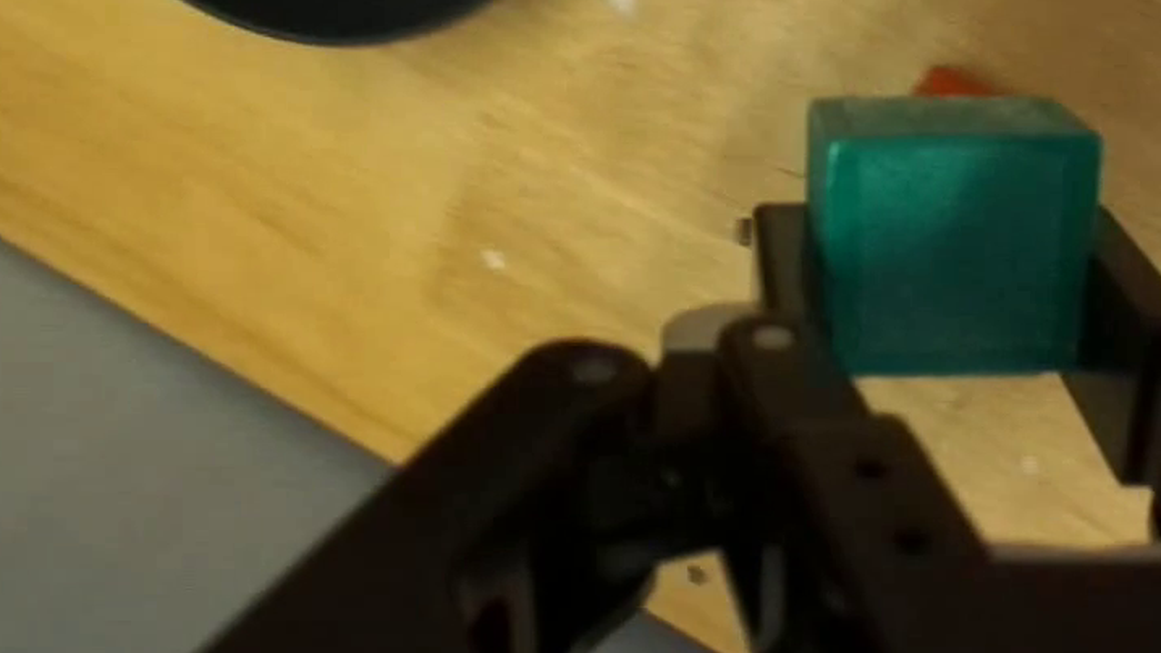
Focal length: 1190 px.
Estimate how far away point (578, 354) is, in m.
0.118
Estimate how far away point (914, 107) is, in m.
0.161
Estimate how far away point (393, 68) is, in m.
0.357
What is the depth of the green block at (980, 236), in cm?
15.3
